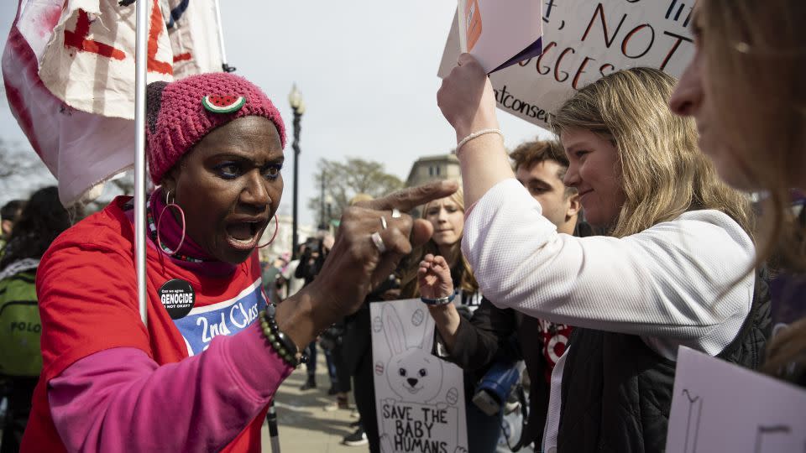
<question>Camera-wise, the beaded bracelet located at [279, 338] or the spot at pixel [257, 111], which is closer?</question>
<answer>The beaded bracelet located at [279, 338] is the nearer one.</answer>
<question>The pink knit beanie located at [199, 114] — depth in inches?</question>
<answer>That's 33.7 in.</answer>
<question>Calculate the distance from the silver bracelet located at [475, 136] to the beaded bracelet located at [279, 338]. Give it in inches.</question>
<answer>Around 12.7 in.</answer>
